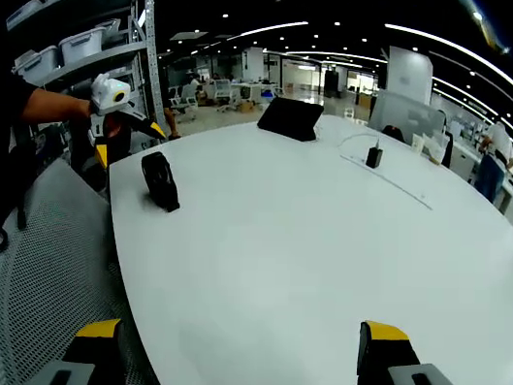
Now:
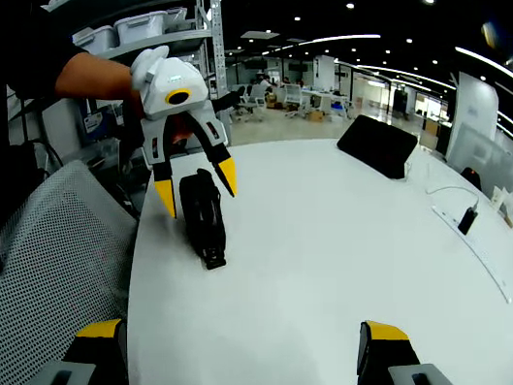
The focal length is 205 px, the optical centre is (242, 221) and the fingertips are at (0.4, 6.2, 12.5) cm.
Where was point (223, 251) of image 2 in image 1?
[177, 200]
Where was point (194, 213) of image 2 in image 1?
[155, 173]
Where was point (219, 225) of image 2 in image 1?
[172, 183]
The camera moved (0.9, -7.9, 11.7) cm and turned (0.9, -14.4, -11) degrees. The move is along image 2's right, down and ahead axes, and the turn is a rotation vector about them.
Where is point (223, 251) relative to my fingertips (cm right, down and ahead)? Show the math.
Match in image 1: (177, 200)
Lens distortion: small
Without the rotation = (177, 200) rotated by (-0.9, 14.4, 11) degrees = (235, 197)
Disparity in y = 197 - 251 = -54 px
Pixels from centre = 197 - 221 = -24 px
Depth = (focal length · move down - pixels from centre · move ahead) / disparity = (205 · (-7.9) - (-24) · 11.7) / (-54) = (-1619.5 - (-280.8)) / (-54) = -1338.7 / (-54) = 24.8 cm
Right of the camera = (x - centre x) · depth / focal length = (223 - 242) · 24.8 / 205 = -2.3 cm
Down from the camera = (y - centre y) · depth / focal length = (251 - 221) · 24.8 / 205 = 3.6 cm
Offset = (right, down, depth) - fingertips = (-2.3, 3.6, 24.8) - (0.4, 6.2, 12.5) = (-2.7, -2.6, 12.3) cm
Is that point where the fingertips would close? no
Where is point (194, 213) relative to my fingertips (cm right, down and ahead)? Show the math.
Match in image 1: (155, 173)
Lens distortion: too large to triangulate
Depth by eye ≈ 23.7 cm
Right of the camera ≈ -5.7 cm
Down from the camera ≈ -0.9 cm
Offset = (right, down, depth) - fingertips = (-5.7, -0.9, 23.7) - (0.4, 6.2, 12.5) = (-6.1, -7.1, 11.2) cm
Is that point where the fingertips would close? no
